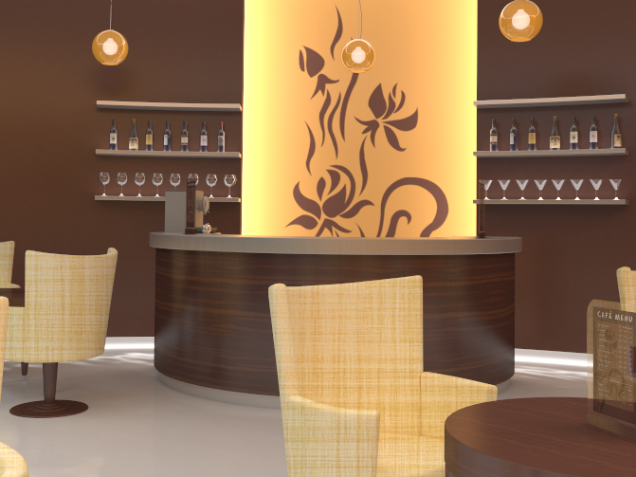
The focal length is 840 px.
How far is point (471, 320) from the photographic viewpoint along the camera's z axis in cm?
570

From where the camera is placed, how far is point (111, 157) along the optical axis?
25.6 ft

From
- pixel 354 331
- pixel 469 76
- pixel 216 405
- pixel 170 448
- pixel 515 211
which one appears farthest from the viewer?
pixel 469 76

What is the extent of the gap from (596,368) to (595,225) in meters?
5.30

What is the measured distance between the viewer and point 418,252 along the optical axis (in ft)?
17.7

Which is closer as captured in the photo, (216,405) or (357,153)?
(216,405)

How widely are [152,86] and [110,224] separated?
136cm

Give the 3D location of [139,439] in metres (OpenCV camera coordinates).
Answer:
(-0.98, 1.10, 4.66)

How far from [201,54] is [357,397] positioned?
18.2ft

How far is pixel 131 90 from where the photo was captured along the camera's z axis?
25.7 feet

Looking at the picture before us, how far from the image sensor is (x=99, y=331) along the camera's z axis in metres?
5.24

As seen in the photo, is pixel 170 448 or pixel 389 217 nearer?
pixel 170 448

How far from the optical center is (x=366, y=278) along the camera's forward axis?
537 cm

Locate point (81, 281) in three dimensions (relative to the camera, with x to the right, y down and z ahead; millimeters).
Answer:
(-1423, 257, 5047)

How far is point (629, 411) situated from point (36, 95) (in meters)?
6.64

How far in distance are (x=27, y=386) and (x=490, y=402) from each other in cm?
438

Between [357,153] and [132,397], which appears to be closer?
[132,397]

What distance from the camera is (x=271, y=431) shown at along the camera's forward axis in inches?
193

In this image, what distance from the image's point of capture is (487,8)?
757cm

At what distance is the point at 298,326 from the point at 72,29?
227 inches

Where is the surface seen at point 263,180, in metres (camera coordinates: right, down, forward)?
(-0.57, -0.60, 8.73)

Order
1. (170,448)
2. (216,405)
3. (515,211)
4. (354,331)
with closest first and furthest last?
(354,331) < (170,448) < (216,405) < (515,211)

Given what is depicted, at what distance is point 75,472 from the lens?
4037 mm
